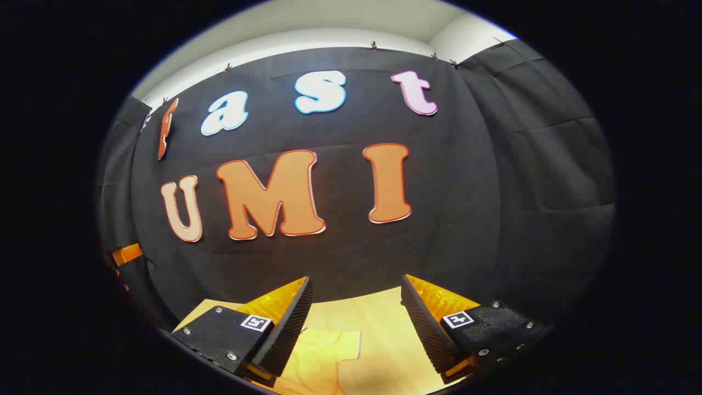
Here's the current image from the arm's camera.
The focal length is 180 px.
Ranking pixel (226, 129) and the table near (378, 329) by depth, the farther comes out as pixel (226, 129).
Ranking pixel (444, 252) and pixel (255, 171) by depth, the farther comes out as pixel (444, 252).
Ranking pixel (243, 120) and pixel (418, 102) by depth, the farther comes out as pixel (418, 102).
The distance between the lens and pixel (309, 207) is 57 cm.
In camera coordinates, pixel (298, 217) has a depth of 57 cm.
The segment joining pixel (309, 207) and the table near (378, 329) has a length of 53 cm.
